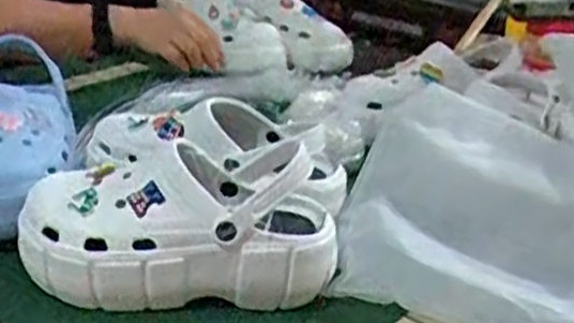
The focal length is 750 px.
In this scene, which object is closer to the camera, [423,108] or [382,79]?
[423,108]

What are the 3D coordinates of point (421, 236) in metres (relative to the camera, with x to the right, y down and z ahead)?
(0.122, 0.068, 0.683)

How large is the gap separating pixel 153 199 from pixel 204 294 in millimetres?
90

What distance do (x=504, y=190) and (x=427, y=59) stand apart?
0.293m

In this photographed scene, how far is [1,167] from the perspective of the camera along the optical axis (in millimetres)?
689

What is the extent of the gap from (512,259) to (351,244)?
0.158 metres

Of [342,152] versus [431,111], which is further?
[342,152]

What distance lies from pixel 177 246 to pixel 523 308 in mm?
284

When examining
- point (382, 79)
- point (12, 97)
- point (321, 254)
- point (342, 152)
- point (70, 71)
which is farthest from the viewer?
point (70, 71)

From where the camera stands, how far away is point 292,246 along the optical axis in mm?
607

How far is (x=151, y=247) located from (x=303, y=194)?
14.7cm

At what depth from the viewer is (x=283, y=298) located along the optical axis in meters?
0.628

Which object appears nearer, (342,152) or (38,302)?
(38,302)

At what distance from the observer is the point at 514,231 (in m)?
0.722

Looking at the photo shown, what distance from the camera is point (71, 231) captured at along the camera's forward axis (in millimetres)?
602

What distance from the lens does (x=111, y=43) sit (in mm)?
1146

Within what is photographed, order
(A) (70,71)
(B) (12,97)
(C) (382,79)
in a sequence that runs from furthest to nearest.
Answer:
(A) (70,71)
(C) (382,79)
(B) (12,97)

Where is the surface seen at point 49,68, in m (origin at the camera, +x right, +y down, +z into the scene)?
(-0.255, -0.100, 0.817)

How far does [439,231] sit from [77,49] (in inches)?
26.19

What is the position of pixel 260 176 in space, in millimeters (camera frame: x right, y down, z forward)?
(-25, 14, 708)

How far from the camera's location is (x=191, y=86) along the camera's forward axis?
1.060 meters

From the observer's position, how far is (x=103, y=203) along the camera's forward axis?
0.614 meters

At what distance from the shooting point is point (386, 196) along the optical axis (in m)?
0.727
